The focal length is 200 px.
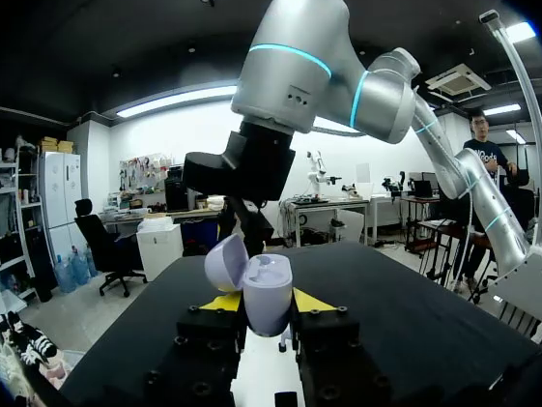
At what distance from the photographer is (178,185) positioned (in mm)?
2562

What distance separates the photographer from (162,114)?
9.728 ft

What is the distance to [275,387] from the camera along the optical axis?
16.3 cm

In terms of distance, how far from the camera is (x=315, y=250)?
675 millimetres

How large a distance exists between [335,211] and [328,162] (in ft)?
2.57

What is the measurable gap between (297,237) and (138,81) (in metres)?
3.41

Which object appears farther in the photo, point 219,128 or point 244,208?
point 219,128

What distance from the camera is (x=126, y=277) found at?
2.03 metres

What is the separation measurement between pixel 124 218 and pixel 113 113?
6.701 feet

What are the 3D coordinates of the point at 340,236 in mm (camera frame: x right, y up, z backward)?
(1017, -473, -2835)

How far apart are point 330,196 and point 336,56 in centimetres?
259.3

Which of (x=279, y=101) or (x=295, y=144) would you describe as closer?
(x=279, y=101)

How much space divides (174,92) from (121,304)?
9.799 feet

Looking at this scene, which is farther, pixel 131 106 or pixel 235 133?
pixel 131 106

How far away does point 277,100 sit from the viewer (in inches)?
6.78

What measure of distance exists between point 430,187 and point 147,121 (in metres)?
4.66

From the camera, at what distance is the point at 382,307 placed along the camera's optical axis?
0.30m

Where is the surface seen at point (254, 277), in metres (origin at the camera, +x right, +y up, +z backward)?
(-0.008, -0.037, -0.097)

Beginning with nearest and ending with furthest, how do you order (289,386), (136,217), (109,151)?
(289,386), (136,217), (109,151)

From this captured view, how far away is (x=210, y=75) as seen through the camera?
2642mm

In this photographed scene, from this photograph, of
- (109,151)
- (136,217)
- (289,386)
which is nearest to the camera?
(289,386)

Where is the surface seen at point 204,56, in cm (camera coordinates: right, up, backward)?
(-97.5, 218.2, -231.9)

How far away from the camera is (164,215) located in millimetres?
2307
